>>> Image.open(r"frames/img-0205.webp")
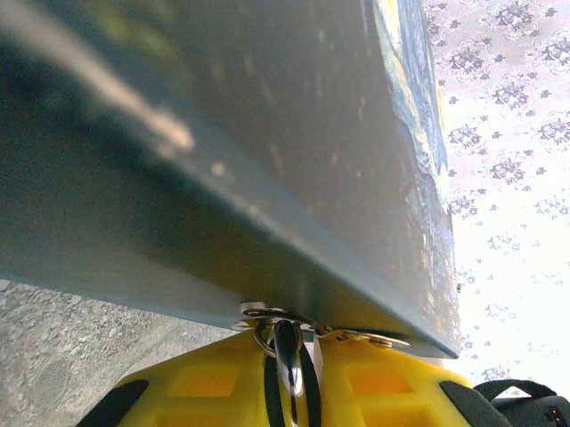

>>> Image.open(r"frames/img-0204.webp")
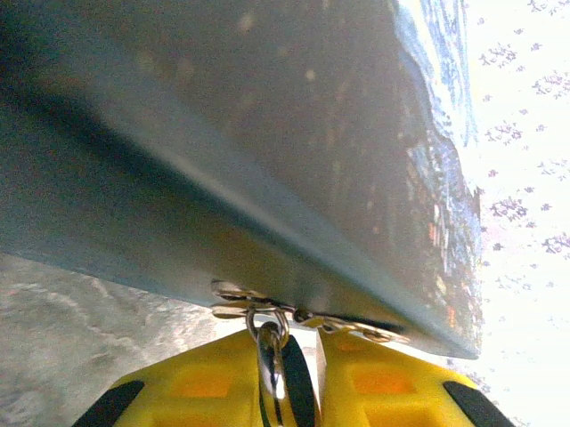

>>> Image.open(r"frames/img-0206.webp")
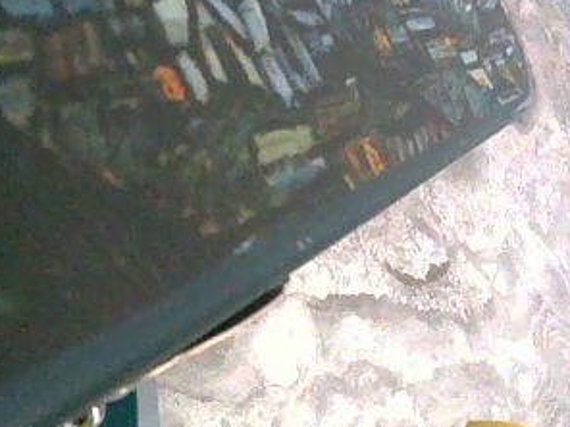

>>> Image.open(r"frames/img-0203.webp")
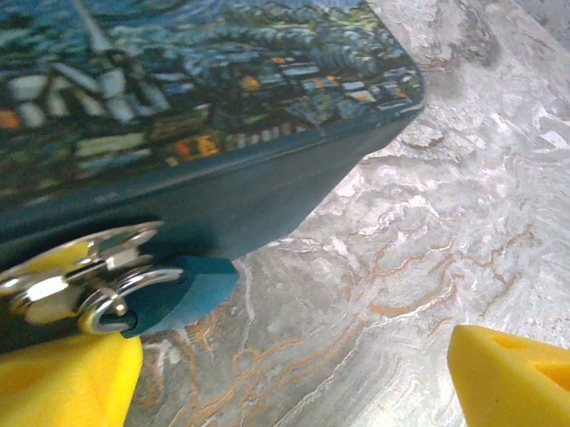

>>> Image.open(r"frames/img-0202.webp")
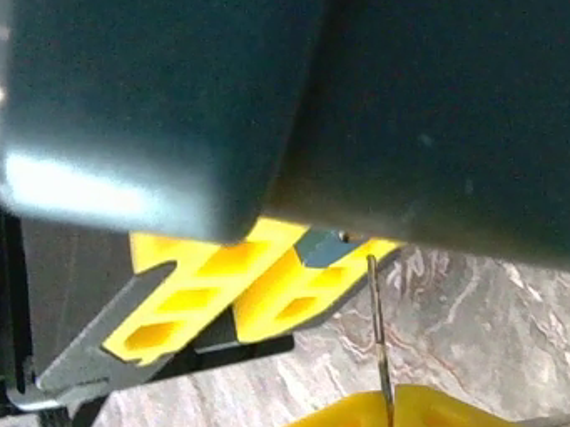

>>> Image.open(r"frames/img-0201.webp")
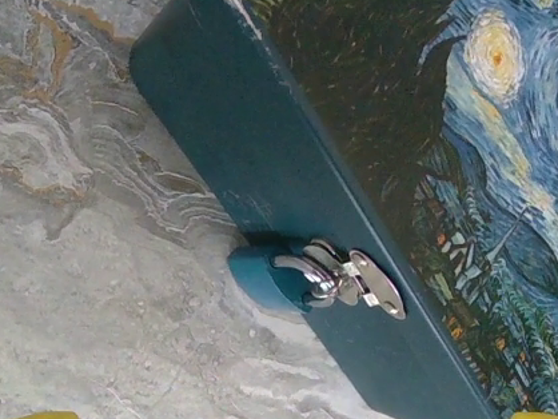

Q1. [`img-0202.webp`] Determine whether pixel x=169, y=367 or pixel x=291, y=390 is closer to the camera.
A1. pixel x=169, y=367

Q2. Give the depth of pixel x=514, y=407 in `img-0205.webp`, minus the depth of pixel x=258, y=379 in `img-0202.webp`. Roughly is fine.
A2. -88 mm

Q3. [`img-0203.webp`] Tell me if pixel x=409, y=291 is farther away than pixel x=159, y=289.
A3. yes

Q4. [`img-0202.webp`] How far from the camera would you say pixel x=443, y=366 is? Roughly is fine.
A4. about 183 mm

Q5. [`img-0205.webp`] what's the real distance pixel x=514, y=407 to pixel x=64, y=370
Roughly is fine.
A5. about 249 mm

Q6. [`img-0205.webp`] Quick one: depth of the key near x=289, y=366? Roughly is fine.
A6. about 64 mm

